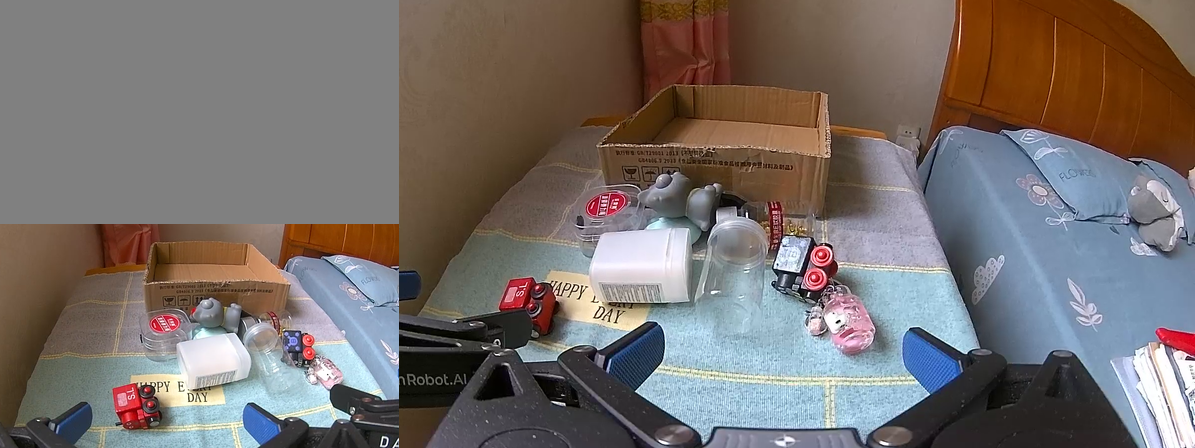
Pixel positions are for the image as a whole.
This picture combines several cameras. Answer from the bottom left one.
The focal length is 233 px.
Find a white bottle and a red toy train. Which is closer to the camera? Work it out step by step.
White bottle: pixel (213, 360), depth ≈ 27.9 cm
Red toy train: pixel (137, 405), depth ≈ 24.6 cm
Comparison: 24.6 < 27.9
Answer: red toy train
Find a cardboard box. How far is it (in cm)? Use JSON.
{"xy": [216, 287], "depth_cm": 35.5}
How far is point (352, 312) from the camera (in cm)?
63.4
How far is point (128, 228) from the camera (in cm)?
82.6
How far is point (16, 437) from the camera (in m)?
0.080
